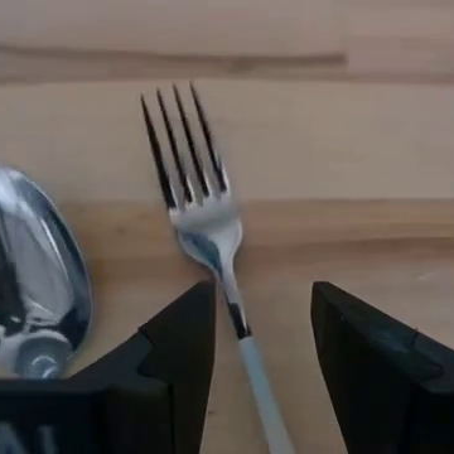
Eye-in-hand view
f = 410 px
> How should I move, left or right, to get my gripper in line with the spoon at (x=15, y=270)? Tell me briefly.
That's left.
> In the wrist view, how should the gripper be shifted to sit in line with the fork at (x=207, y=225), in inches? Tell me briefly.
That's 0.7 in left and 0.6 in up.
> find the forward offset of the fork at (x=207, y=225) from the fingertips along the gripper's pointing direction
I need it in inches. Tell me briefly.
Approximately 0.9 in.
